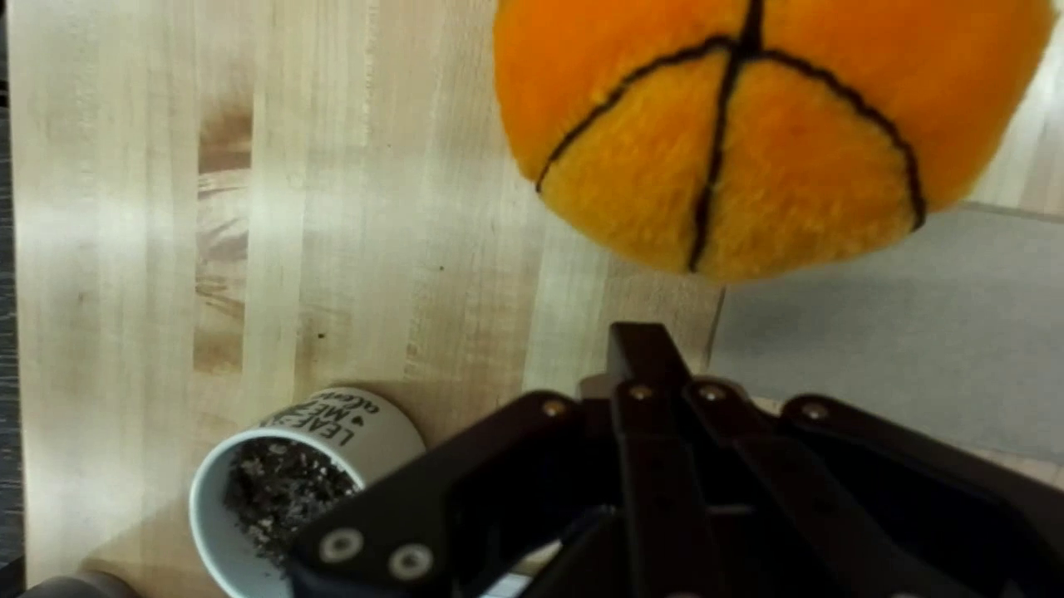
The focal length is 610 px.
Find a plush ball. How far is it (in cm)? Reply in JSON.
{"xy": [765, 132], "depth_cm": 12.3}
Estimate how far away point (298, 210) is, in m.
0.262
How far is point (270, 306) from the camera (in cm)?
27.4
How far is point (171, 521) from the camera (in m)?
0.309
